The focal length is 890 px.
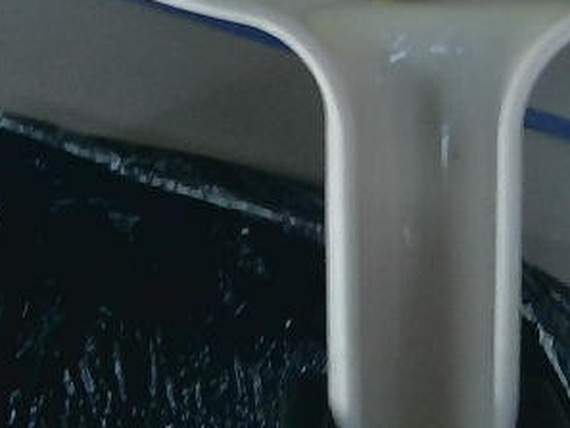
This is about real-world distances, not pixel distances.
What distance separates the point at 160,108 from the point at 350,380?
11.34 inches

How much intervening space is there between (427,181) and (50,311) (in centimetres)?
26.0

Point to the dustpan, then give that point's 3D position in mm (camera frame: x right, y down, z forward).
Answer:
(419, 246), at (22, 5, 145)

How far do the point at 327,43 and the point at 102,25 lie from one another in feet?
0.952

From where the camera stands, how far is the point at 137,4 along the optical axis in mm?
410

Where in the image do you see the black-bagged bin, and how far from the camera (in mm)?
[56, 340], 370 mm

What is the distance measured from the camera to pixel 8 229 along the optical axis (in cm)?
37.6

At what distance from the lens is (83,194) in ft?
1.222

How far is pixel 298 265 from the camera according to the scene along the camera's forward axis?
360 mm

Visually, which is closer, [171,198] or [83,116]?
[171,198]

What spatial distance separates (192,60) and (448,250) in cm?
28.2

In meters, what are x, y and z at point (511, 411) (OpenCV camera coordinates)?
(0.035, 0.031, 0.134)

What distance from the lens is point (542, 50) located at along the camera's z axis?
0.442ft

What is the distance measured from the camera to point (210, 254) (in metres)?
0.365

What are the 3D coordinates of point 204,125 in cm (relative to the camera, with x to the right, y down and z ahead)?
(-3.6, -4.0, 40.5)

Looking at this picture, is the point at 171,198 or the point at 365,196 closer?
the point at 365,196

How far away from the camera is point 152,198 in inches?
14.54

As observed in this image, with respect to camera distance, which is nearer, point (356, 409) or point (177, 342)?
point (356, 409)

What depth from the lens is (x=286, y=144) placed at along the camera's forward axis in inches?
15.75
